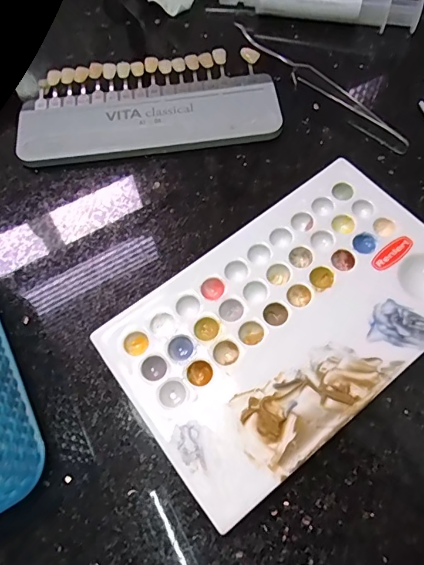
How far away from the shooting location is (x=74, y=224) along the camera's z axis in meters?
0.222

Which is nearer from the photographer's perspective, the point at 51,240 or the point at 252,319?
the point at 252,319

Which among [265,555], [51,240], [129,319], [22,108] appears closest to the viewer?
[265,555]

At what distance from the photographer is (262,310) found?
0.610ft

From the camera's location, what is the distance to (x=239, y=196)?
0.740ft

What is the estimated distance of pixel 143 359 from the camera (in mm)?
179

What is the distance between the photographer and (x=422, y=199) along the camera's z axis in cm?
21.9

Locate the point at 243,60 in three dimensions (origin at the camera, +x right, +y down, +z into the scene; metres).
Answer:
(0.019, -0.136, 0.260)

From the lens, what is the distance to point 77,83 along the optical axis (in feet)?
0.843

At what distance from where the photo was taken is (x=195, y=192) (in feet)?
0.745

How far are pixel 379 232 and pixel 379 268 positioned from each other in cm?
2.0

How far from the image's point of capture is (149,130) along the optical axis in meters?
0.240

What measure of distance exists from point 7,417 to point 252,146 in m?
0.180

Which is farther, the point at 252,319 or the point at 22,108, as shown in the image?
the point at 22,108

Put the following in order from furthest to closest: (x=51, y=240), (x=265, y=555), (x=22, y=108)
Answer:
1. (x=22, y=108)
2. (x=51, y=240)
3. (x=265, y=555)

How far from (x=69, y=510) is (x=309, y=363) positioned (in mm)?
110

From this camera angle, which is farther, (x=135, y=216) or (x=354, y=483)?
(x=135, y=216)

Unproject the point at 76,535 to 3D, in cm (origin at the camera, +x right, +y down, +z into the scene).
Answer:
(-5.1, 9.6, 16.1)

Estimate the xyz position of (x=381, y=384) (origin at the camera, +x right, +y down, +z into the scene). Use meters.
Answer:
(0.067, 0.041, 0.169)

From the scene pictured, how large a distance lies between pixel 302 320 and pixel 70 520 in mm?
121

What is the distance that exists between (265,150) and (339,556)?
193 millimetres

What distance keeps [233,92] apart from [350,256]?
124 millimetres

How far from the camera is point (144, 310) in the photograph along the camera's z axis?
0.188m
